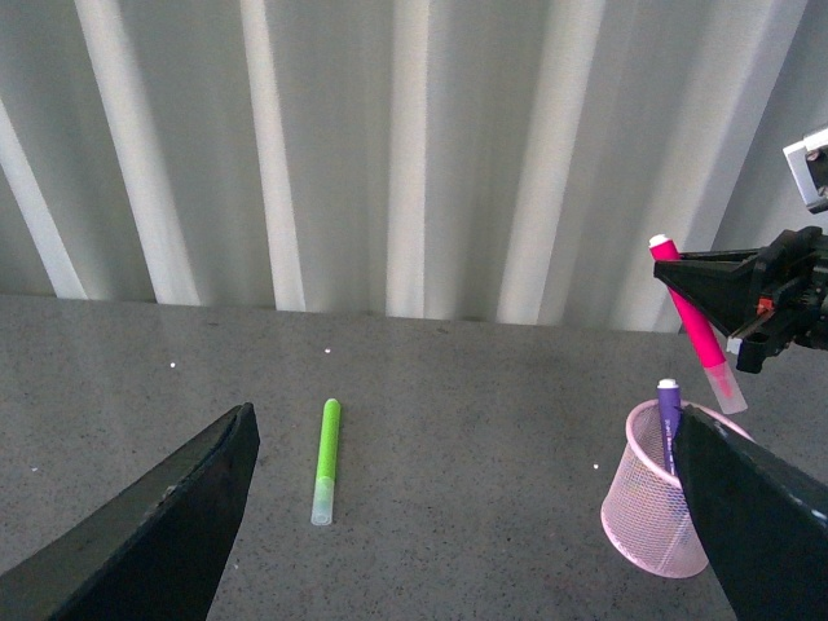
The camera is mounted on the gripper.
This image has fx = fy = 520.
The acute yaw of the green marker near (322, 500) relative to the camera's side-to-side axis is 86 degrees.
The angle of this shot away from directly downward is 60 degrees.
